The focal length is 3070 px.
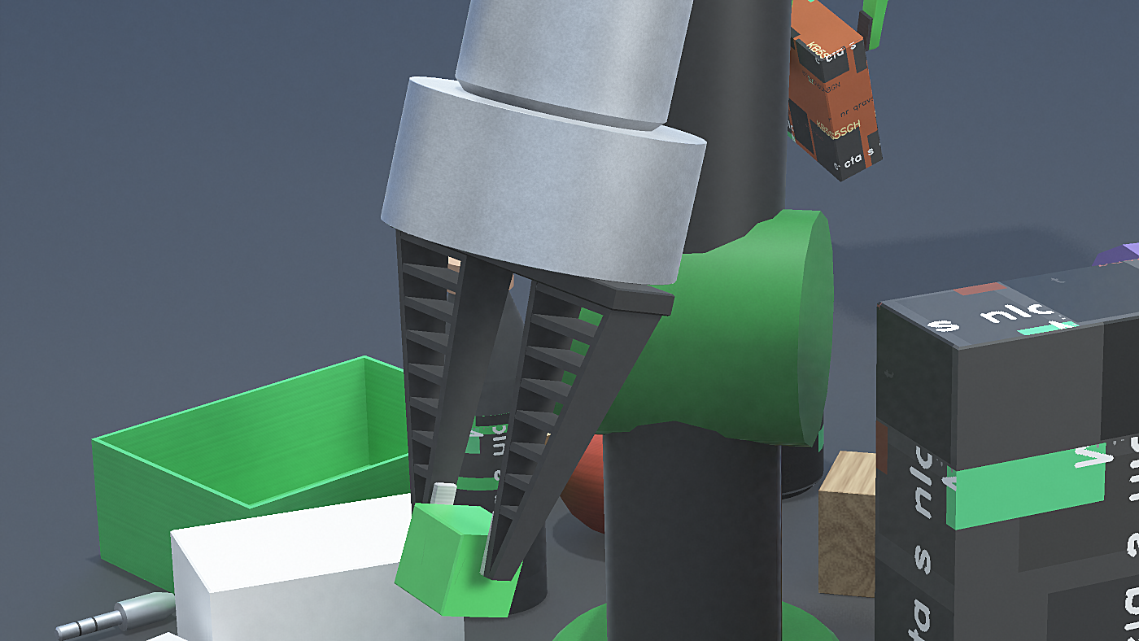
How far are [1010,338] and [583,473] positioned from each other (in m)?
0.376

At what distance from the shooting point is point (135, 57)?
2.314m

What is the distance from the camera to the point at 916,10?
239.7 cm

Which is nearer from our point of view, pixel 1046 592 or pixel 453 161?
pixel 453 161

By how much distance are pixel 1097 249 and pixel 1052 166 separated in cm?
17.9

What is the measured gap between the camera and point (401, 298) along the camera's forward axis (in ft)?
2.848

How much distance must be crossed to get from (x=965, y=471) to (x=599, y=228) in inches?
10.84

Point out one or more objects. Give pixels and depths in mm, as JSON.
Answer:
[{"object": "block", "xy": [451, 563], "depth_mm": 834}, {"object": "box", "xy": [831, 92], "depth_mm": 1683}]

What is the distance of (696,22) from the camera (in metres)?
1.118

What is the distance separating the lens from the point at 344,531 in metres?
1.252

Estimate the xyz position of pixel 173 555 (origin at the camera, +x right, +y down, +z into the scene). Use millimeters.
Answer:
(-162, 96, 1258)

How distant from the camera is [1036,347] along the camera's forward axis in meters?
1.030

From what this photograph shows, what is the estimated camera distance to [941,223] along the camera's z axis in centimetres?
185.6

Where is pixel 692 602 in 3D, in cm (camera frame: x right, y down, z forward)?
(4.7, 10.7, 116.4)

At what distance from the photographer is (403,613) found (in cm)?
123.0

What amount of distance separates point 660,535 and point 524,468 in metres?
0.332

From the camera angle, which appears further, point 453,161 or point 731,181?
point 731,181

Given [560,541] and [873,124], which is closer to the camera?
[560,541]
